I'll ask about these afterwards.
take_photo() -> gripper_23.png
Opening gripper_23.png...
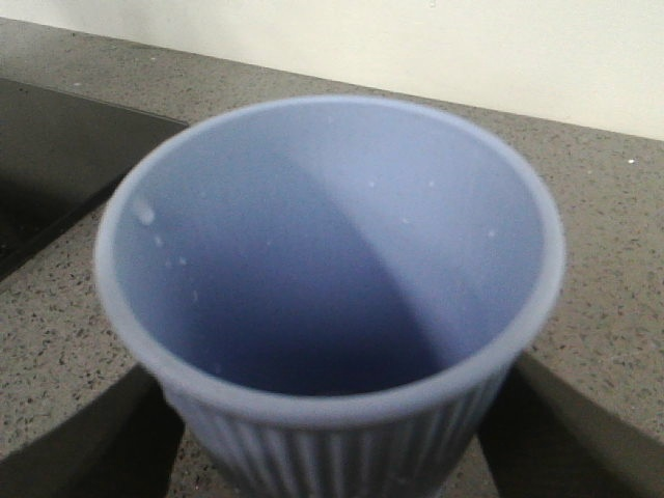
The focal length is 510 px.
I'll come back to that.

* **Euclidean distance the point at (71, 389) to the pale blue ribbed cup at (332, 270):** 11.3 centimeters.
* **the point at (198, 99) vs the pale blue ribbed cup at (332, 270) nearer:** The pale blue ribbed cup at (332, 270).
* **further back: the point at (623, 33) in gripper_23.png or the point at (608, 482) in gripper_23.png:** The point at (623, 33) in gripper_23.png.
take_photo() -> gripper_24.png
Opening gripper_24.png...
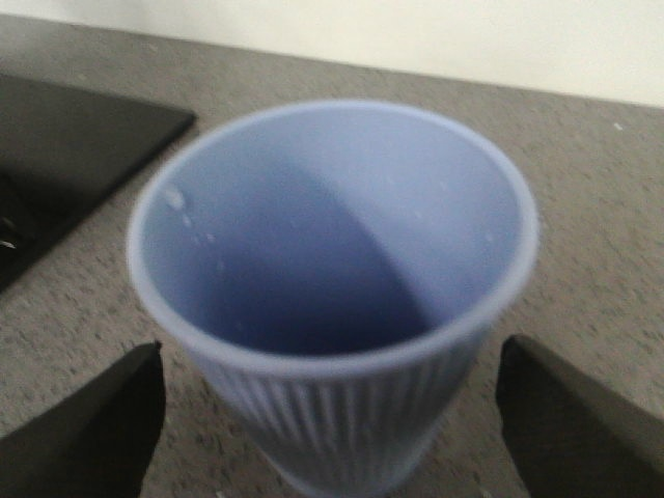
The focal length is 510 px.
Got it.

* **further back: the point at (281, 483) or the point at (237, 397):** The point at (281, 483).
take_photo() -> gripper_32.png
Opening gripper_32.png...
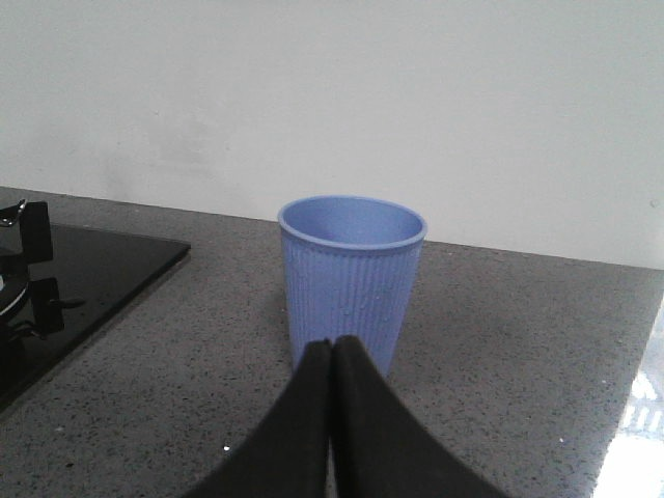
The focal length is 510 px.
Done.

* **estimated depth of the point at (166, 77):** 54.6 centimeters.
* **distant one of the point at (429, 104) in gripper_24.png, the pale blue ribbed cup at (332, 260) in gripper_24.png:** The point at (429, 104) in gripper_24.png.
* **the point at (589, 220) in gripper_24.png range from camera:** 25.1 centimeters.
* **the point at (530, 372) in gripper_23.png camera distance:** 9.6 centimeters.
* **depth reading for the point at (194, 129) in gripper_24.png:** 32.8 centimeters.
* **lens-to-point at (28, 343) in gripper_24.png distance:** 21.4 centimeters.
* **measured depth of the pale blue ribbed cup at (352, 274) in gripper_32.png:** 24.6 centimeters.
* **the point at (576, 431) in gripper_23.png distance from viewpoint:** 7.6 centimeters.
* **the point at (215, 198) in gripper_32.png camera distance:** 58.8 centimeters.
